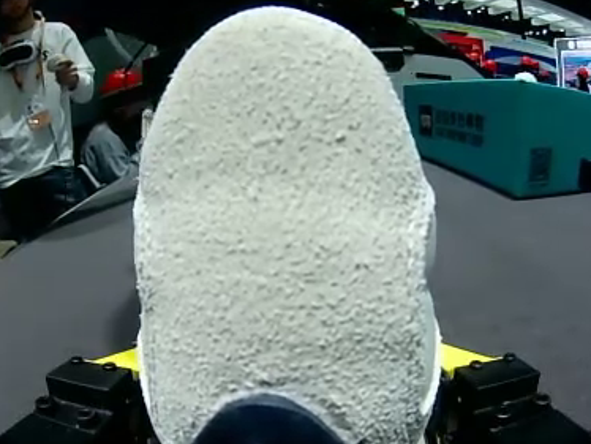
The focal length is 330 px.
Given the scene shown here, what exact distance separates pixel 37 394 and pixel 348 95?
7.52 inches

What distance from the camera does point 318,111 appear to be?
0.06 meters

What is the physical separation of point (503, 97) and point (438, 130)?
181 millimetres

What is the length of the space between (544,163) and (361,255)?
0.39 meters

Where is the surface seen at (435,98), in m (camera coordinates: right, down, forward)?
(0.234, -0.207, 0.501)

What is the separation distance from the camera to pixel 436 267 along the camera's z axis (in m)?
0.22

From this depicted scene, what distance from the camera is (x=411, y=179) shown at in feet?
0.21

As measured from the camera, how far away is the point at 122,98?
1.55 meters

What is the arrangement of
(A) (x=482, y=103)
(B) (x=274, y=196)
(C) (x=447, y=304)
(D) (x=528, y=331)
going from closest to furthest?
(B) (x=274, y=196)
(D) (x=528, y=331)
(C) (x=447, y=304)
(A) (x=482, y=103)

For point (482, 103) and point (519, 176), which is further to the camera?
point (482, 103)

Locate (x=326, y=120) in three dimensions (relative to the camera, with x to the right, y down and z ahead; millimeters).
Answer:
(6, -20, 64)

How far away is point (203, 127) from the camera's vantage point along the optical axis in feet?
0.21

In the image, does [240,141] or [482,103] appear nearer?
[240,141]

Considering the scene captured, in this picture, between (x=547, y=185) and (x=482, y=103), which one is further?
(x=482, y=103)

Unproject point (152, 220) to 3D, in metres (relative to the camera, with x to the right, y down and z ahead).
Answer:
(-0.030, 0.000, 0.065)

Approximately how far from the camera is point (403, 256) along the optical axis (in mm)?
61

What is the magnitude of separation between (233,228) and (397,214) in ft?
0.10

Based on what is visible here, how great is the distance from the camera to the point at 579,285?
0.16m

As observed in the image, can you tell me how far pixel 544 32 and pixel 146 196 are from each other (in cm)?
752.0

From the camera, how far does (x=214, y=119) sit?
64mm

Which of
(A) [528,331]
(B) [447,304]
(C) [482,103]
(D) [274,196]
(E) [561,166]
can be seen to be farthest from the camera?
(C) [482,103]

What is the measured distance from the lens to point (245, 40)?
0.06m
